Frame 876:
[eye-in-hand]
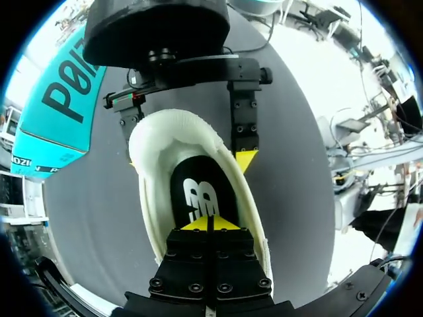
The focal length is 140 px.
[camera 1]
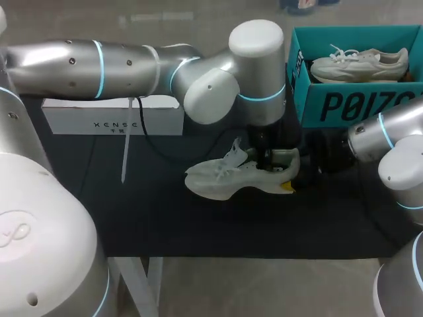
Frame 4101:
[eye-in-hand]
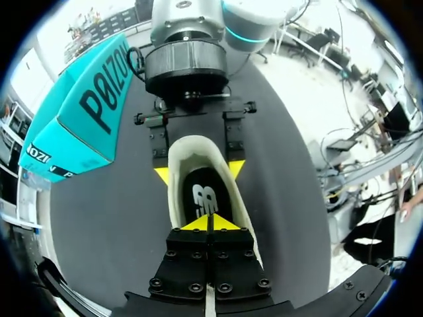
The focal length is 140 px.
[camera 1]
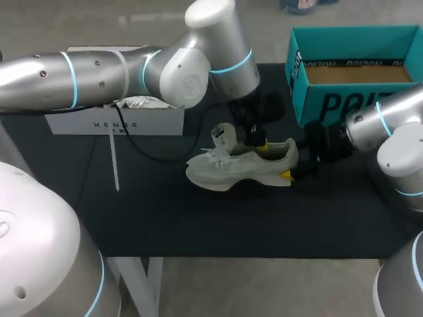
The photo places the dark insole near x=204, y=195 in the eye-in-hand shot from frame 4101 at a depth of 17.6 cm.
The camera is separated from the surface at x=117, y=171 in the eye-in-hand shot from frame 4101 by 22.3 cm.
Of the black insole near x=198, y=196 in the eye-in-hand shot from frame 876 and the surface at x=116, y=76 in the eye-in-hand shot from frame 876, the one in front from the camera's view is the black insole near x=198, y=196 in the eye-in-hand shot from frame 876.
